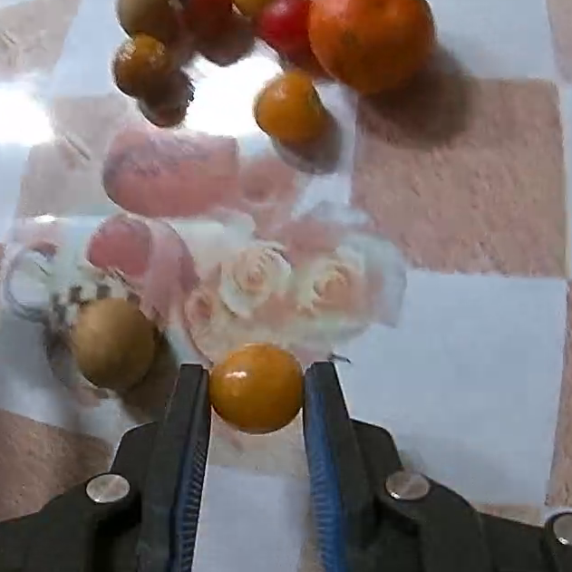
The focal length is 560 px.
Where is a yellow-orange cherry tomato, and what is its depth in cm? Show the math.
Location: (256, 386)
Edges: (256, 344), (256, 434)
Apparent size = 434 - 344 = 90 px
Real size: about 2.0 cm
Depth = focal length * real size / apparent size = 560 * 2.0 / 90 = 12.4 cm
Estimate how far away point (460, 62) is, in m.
0.168
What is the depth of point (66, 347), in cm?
18.7
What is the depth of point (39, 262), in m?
0.201
